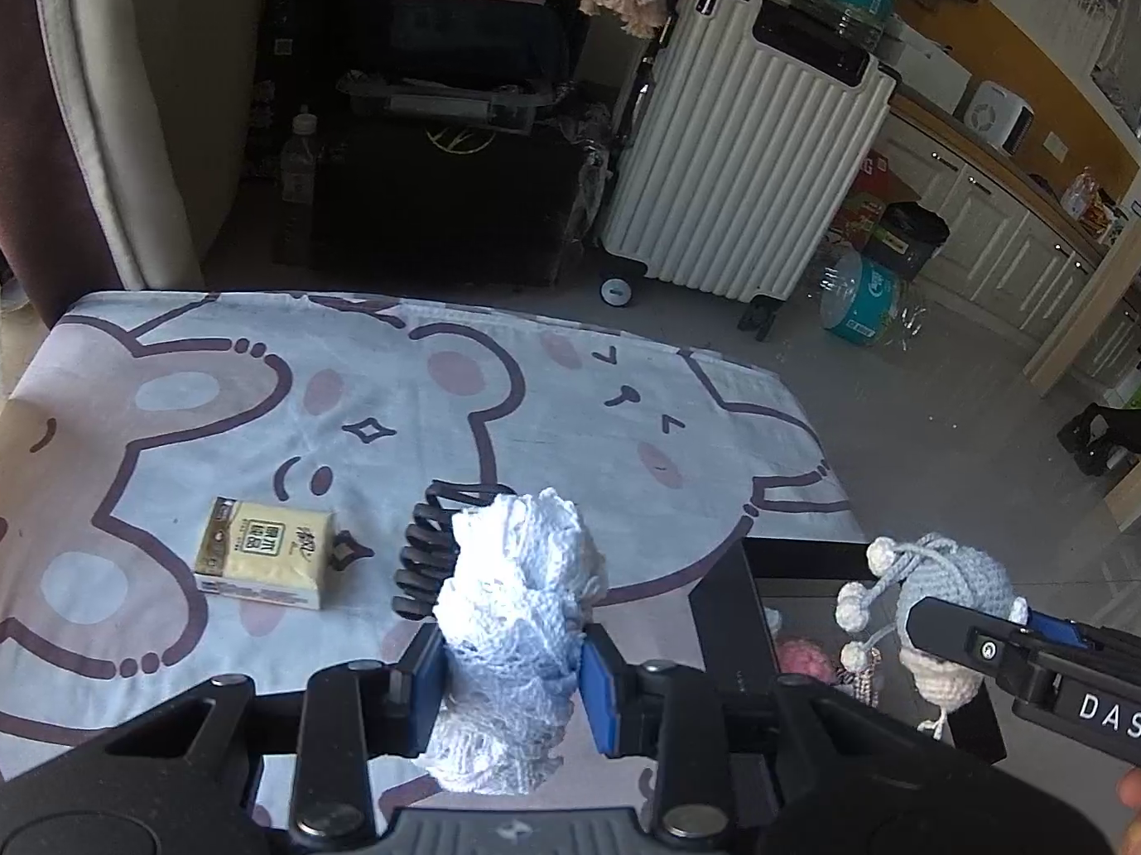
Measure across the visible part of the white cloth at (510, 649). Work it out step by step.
True size: about 7.7 cm
Opposite edges: (480, 792), (544, 489)
Apparent size = sqrt((544 - 480)^2 + (792 - 489)^2) = 310 px
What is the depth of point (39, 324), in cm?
46.1
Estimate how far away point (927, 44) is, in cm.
99.9
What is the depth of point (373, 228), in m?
0.736
